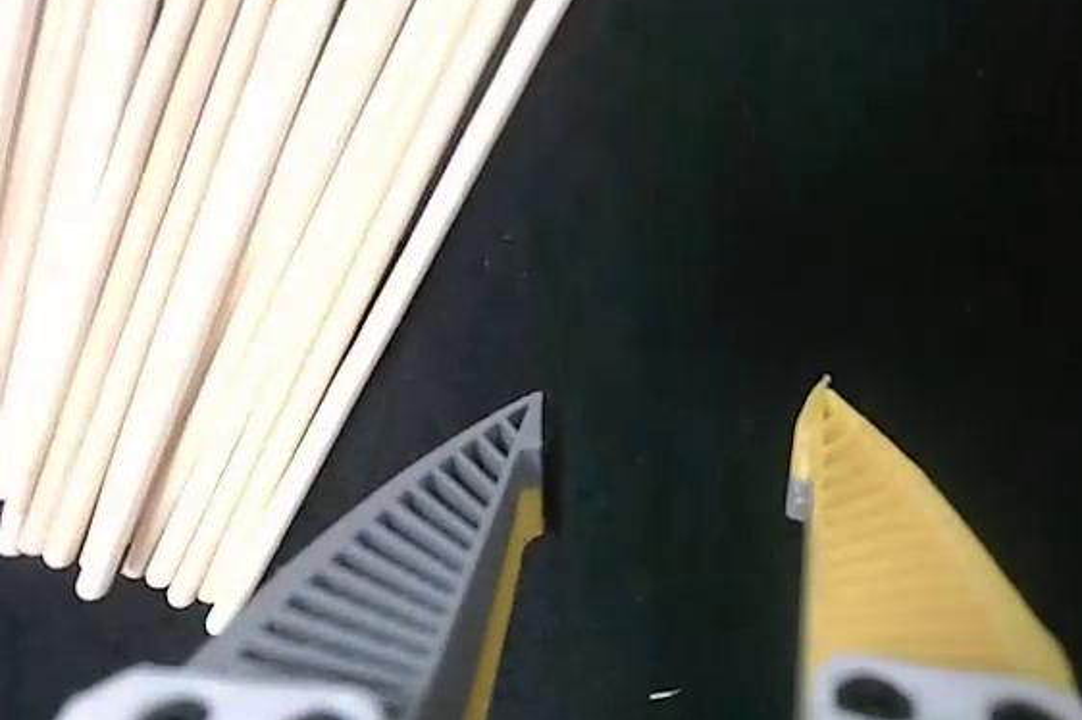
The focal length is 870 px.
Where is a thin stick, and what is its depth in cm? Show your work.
Location: (122, 330)
Edge pixels: (140, 182), (198, 203)
Apparent span = sqrt((198 - 140)^2 + (203 - 182)^2) = 62 px
Physical span ≈ 1.2 cm
Distance = focal length * physical span / apparent span = 870 * 1.2 / 62 = 16.8 cm
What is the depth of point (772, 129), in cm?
16.4
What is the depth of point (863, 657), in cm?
8.0
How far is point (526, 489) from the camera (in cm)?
11.4
